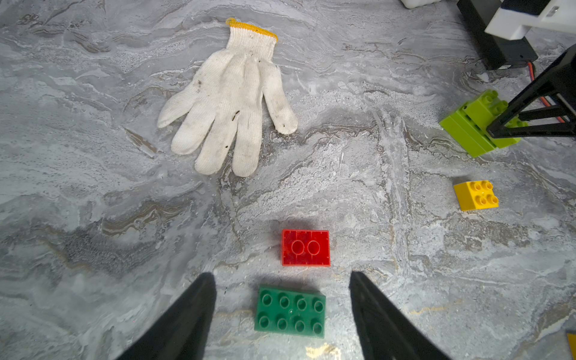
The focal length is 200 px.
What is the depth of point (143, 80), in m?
0.26
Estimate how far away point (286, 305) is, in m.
0.18
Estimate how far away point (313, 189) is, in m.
0.24
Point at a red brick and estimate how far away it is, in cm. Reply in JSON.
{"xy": [305, 248], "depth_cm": 20.1}
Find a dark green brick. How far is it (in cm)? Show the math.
Pixel: (290, 311)
Edges: (256, 307), (325, 315)
Span in pixels = sqrt((325 - 256)**2 + (315 - 307)**2) = 69 px
Actual span ~ 6.4 cm
Distance from the camera = focal length * actual span / span in pixels = 200 * 6.4 / 69 = 18.6 cm
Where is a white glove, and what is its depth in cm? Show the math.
Pixel: (230, 99)
Edges: (194, 165), (272, 61)
Span in pixels = sqrt((272 - 194)**2 + (165 - 61)**2) = 130 px
Actual span ~ 16.2 cm
Distance from the camera = focal length * actual span / span in pixels = 200 * 16.2 / 130 = 24.9 cm
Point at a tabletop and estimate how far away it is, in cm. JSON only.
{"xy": [93, 186], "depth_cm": 21.5}
